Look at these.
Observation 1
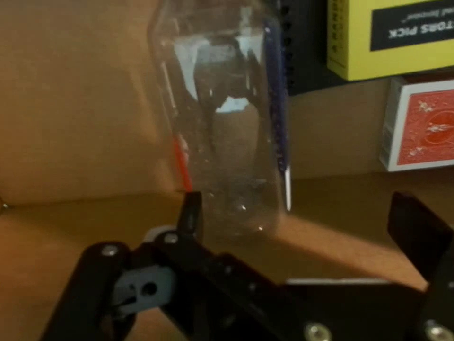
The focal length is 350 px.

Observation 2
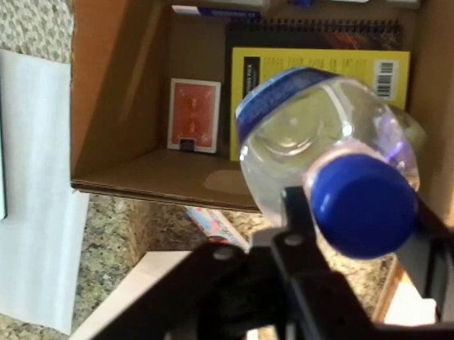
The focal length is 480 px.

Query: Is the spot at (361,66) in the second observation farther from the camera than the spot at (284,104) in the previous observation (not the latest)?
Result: yes
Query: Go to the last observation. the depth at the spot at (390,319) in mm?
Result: about 622 millimeters
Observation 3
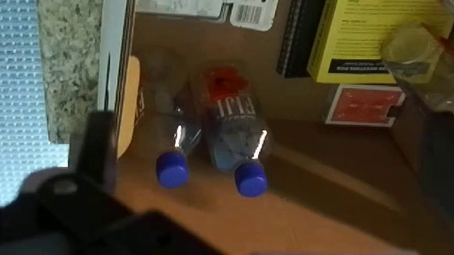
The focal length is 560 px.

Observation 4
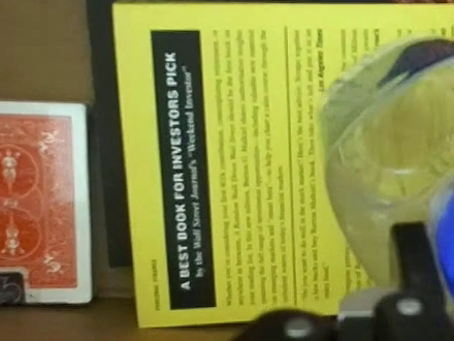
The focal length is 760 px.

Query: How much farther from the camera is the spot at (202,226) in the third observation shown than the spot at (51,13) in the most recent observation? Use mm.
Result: 223 millimeters
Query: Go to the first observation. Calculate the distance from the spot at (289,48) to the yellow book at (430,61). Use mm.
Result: about 74 millimeters
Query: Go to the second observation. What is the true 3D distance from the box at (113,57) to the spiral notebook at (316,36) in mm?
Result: about 255 millimeters
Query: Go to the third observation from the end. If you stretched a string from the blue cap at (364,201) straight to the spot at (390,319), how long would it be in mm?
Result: about 540 millimeters
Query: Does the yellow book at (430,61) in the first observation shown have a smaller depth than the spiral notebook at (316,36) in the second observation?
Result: yes
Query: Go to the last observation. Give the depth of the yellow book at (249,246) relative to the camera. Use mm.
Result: about 335 millimeters
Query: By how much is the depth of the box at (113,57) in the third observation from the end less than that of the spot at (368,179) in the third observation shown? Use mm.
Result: 226 millimeters
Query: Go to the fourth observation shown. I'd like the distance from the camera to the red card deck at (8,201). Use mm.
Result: about 357 millimeters
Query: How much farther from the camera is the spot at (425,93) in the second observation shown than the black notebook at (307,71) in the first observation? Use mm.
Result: 275 millimeters
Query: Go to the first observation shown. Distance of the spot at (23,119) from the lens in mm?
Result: about 230 millimeters
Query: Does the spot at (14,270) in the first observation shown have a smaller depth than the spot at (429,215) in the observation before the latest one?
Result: yes
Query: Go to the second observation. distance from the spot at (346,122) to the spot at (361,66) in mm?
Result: about 392 millimeters
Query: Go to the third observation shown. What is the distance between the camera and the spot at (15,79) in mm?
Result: about 1630 millimeters
